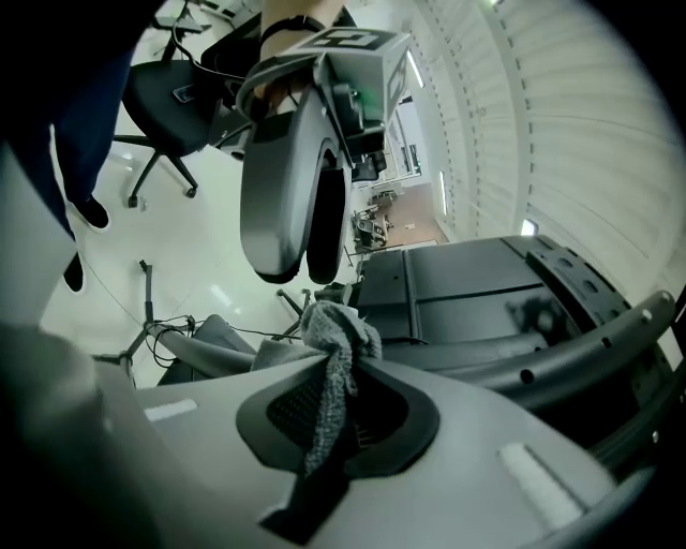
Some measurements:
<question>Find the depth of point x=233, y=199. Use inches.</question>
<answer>42.7 in</answer>
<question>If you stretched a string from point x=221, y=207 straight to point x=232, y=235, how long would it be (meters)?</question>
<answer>0.229 m</answer>
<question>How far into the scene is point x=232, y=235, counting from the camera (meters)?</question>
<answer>1.077 m</answer>
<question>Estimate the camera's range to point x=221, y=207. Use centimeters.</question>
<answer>99.1 cm</answer>
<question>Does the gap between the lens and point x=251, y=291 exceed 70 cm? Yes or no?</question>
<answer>yes</answer>
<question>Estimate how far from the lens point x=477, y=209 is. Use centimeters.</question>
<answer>272.0 cm</answer>
